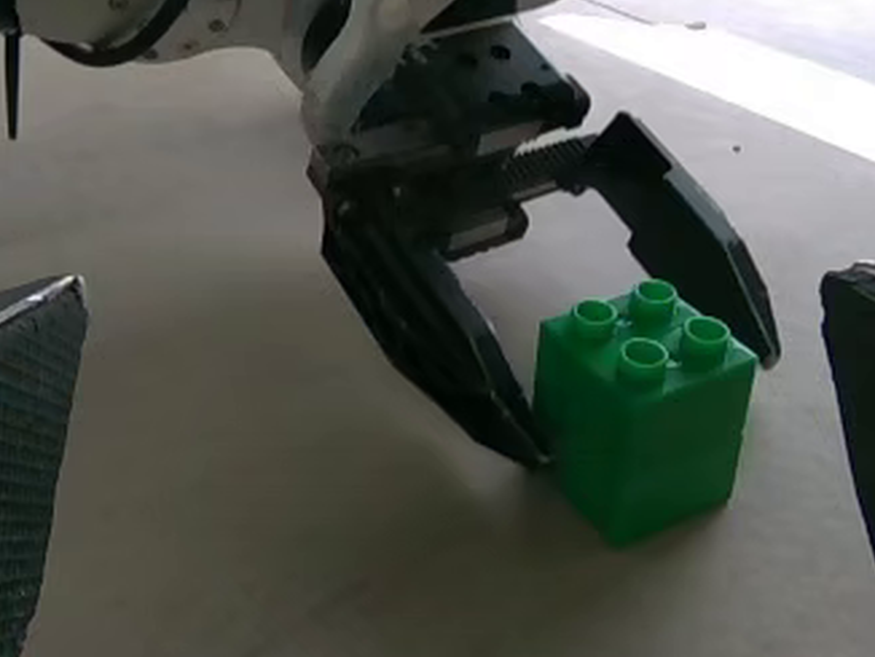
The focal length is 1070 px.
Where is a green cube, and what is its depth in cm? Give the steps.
Pixel: (642, 382)
Edge pixels: (618, 299), (687, 516)
Span in pixels = √((687 − 618)² + (516 − 299)²) = 228 px
Physical span ≈ 4.7 cm
Depth = focal length × physical span ÷ span in pixels = 1070 × 4.7 ÷ 228 = 22.1 cm
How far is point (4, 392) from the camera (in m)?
0.08
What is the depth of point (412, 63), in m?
0.25
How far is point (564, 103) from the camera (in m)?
0.25
